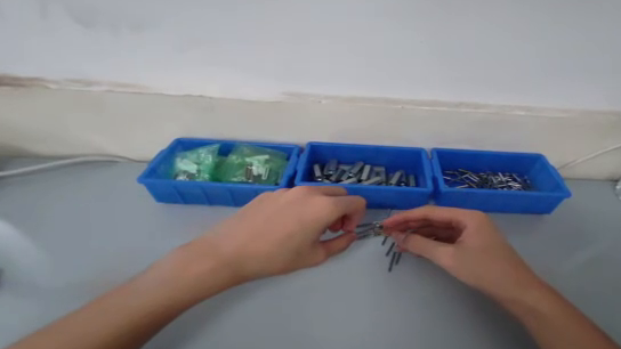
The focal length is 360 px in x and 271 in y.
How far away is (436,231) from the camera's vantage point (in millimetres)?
336

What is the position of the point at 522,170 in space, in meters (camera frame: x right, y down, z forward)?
(0.272, -0.007, 0.423)

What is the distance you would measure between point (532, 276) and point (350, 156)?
0.261 metres

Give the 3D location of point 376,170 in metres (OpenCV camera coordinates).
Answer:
(0.082, -0.006, 0.439)

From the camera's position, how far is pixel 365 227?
374mm

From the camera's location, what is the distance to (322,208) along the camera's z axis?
0.265 m

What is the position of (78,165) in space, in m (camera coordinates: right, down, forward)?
(-0.275, -0.014, 0.498)

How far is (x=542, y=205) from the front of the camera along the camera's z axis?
0.366 metres

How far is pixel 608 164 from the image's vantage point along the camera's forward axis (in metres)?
0.408

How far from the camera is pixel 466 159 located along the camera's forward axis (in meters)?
0.417

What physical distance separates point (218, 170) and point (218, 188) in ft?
0.084

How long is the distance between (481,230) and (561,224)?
212 mm

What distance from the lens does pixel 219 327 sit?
0.303 metres

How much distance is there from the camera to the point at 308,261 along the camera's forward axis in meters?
0.269

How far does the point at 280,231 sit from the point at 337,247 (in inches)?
2.83

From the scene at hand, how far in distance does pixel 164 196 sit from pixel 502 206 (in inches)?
14.61

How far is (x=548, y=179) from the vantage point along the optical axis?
385 mm

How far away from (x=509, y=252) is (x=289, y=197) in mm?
186
